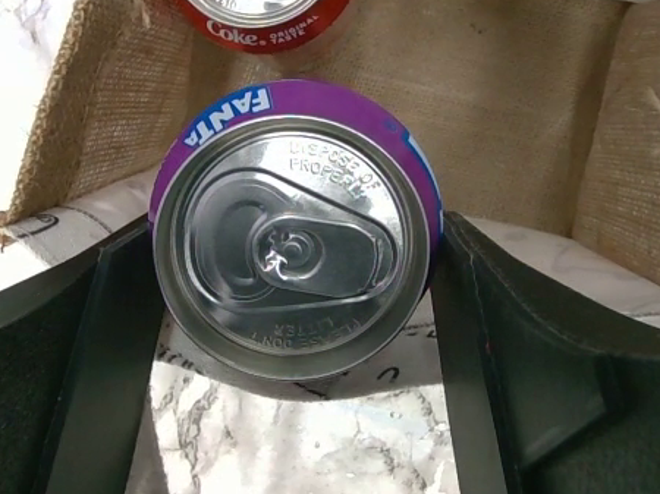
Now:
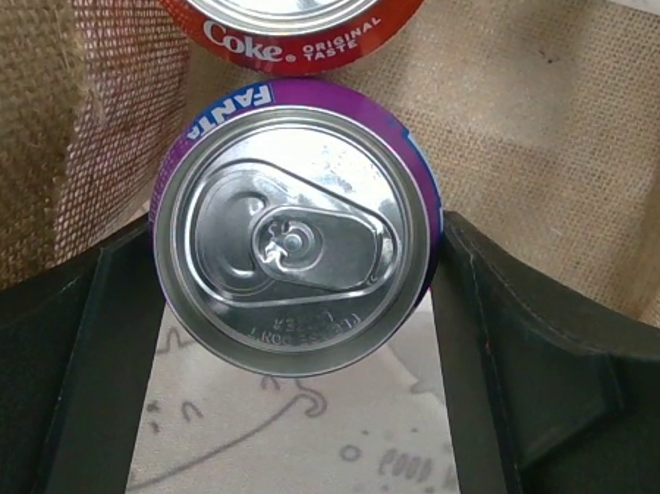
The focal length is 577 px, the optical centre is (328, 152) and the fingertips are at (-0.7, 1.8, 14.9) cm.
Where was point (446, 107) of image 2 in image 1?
[403, 74]
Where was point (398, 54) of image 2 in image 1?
[361, 37]
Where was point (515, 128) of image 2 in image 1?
[458, 85]
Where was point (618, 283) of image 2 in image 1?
[554, 204]
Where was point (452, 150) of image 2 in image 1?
[411, 107]
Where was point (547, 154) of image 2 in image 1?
[485, 104]
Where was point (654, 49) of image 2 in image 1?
[558, 15]
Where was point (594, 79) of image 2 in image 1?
[515, 43]
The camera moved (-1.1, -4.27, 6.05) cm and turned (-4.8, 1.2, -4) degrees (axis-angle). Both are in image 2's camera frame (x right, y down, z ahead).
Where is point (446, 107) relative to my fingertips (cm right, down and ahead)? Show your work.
Match in image 1: (403, 74)
Lens distortion: small
Without the rotation = (403, 74) rotated by (4.8, -1.2, 4) degrees = (399, 30)
Parallax in y = 30 − 107 = -77 px
Pixels from centre = 30 − 152 = -122 px
Depth = (focal length × move down − pixels from centre × move ahead) ÷ parallax = (577 × (-4.27) − (-122) × 6.05) ÷ (-77) = (-2463.79 − (-738.1)) ÷ (-77) = -1725.69 ÷ (-77) = 22.4 cm
Right of the camera = (x − centre x) × depth ÷ focal length = (446 − 328) × 22.4 ÷ 577 = 4.6 cm
Down from the camera = (y − centre y) × depth ÷ focal length = (107 − 152) × 22.4 ÷ 577 = -1.7 cm
Offset = (right, down, depth) − fingertips = (4.6, -1.7, 22.4) − (-0.7, 1.8, 14.9) = (5.3, -3.5, 7.5) cm
Between the fingers? no
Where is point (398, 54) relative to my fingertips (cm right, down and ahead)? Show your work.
Match in image 1: (361, 37)
Lens distortion: small
Without the rotation = (361, 37) rotated by (4.8, -1.2, 4) degrees = (359, -12)
Parallax in y = -12 − 54 = -66 px
Pixels from centre = -12 − 152 = -164 px
Depth = (focal length × move down − pixels from centre × move ahead) ÷ parallax = (577 × (-4.27) − (-164) × 6.05) ÷ (-66) = (-2463.79 − (-992.2)) ÷ (-66) = -1471.59 ÷ (-66) = 22.3 cm
Right of the camera = (x − centre x) × depth ÷ focal length = (398 − 328) × 22.3 ÷ 577 = 2.7 cm
Down from the camera = (y − centre y) × depth ÷ focal length = (54 − 152) × 22.3 ÷ 577 = -3.8 cm
Offset = (right, down, depth) − fingertips = (2.7, -3.8, 22.3) − (-0.7, 1.8, 14.9) = (3.4, -5.6, 7.4) cm
Between the fingers? no
